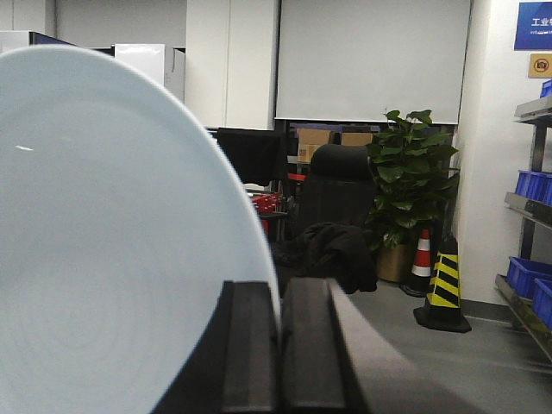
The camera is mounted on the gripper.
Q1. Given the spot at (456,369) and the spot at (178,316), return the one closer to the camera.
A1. The spot at (178,316).

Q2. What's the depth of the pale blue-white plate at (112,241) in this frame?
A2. 6.0 in.

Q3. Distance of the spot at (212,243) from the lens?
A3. 5.2 in.

